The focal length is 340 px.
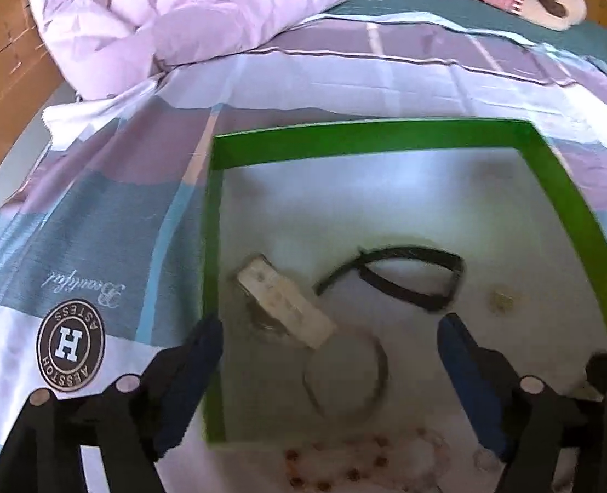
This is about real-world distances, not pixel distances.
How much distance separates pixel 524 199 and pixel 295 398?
0.262 metres

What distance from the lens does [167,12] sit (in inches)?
14.45

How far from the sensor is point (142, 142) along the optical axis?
326 mm

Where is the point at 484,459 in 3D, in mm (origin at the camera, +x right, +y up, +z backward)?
(116, -145, -168)

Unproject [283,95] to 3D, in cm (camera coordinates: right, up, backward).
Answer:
(-2.6, 17.7, -36.9)

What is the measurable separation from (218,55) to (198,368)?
1.477 ft

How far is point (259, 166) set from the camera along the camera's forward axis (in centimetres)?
25.8

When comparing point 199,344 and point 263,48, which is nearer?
point 199,344

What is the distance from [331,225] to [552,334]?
0.665 feet

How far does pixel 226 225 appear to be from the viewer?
24.6 cm

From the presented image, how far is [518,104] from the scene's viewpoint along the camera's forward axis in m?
0.361

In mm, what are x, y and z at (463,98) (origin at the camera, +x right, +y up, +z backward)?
(202, 188, -364)

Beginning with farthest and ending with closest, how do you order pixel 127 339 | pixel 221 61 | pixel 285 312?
1. pixel 221 61
2. pixel 127 339
3. pixel 285 312

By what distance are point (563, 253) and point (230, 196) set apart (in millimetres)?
280

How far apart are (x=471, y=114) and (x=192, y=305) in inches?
14.33

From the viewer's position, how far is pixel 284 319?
17.5 cm

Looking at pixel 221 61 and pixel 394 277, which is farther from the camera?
pixel 221 61

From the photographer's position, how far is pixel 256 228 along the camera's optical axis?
0.270m

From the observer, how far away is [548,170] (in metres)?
0.224

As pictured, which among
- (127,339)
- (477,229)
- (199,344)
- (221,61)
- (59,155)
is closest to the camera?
(199,344)

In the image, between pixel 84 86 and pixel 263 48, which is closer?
pixel 84 86

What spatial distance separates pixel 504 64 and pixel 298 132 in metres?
0.443

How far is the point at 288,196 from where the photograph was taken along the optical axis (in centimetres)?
28.5
